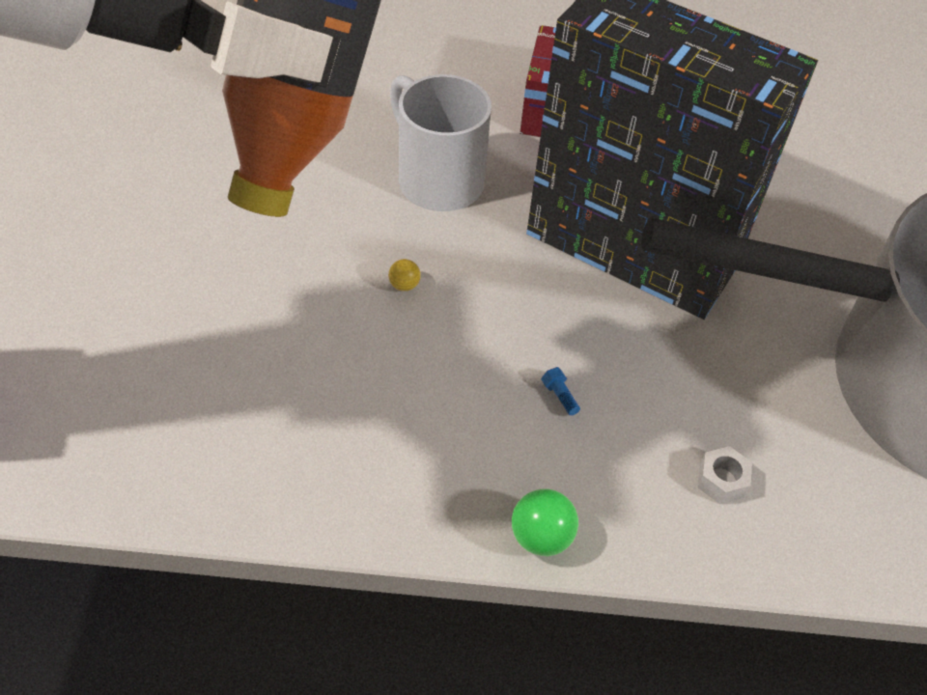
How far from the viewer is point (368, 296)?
2.617 feet

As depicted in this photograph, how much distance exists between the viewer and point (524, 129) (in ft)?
3.00

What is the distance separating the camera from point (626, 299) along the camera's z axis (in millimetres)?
809

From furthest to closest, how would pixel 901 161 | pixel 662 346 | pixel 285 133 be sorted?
pixel 901 161 > pixel 662 346 > pixel 285 133

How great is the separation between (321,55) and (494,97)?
0.52 meters

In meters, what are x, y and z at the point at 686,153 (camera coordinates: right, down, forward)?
(0.150, -0.131, 0.699)

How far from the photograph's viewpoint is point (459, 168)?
0.82 metres

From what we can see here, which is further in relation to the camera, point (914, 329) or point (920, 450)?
point (920, 450)

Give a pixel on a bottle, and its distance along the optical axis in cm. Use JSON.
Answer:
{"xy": [292, 108], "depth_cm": 46.5}

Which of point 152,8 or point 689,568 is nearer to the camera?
point 152,8

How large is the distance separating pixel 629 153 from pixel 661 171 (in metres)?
0.03

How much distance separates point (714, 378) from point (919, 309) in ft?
0.61

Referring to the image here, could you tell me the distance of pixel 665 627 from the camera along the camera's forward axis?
1458 mm

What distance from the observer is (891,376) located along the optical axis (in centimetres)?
69.9

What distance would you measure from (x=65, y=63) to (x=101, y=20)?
59.4cm

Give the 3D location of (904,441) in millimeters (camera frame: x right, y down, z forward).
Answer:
(305, 65, 716)

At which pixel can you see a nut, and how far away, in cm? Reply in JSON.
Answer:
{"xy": [730, 464], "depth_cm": 71.4}

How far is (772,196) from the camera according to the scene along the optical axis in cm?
88.7

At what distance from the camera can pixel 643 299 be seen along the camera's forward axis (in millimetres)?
810
